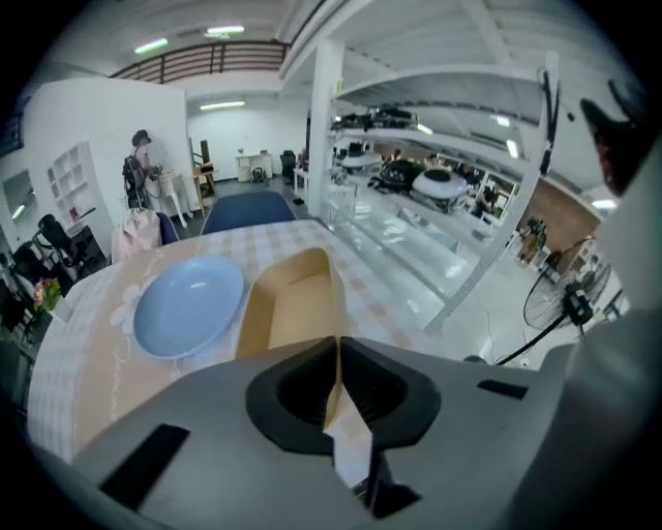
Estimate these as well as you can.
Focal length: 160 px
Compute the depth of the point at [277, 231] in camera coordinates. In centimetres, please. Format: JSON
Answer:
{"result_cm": 49.1}
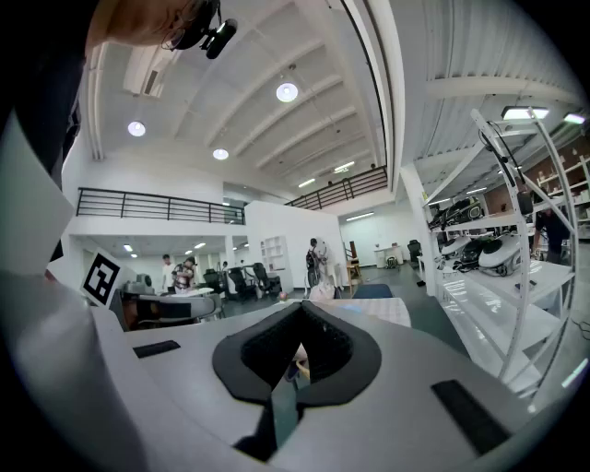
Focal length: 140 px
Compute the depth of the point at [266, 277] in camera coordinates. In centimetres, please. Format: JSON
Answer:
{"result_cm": 372.6}
